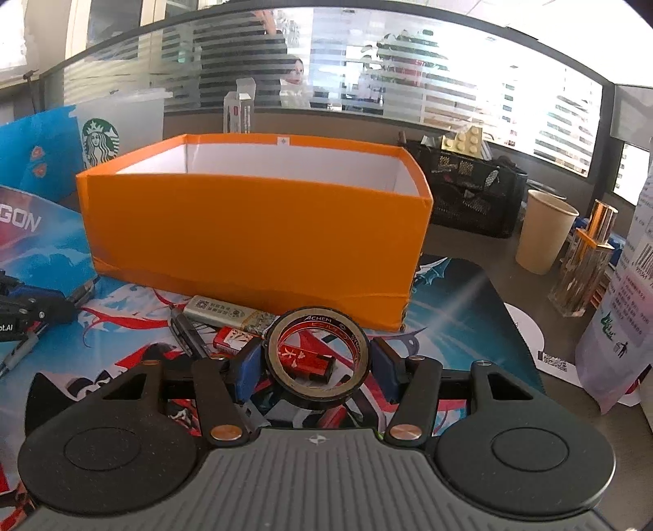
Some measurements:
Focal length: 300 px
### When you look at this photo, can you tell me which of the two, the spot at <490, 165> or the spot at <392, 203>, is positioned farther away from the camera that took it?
the spot at <490, 165>

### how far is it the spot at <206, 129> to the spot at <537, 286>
601 mm

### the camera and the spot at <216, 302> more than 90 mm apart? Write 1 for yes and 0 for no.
1

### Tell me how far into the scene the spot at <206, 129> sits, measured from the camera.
520 mm

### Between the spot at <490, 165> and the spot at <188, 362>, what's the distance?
418 mm

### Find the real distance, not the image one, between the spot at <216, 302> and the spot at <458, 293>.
213 mm

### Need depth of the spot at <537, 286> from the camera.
286 mm

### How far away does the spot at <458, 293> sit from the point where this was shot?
264 mm

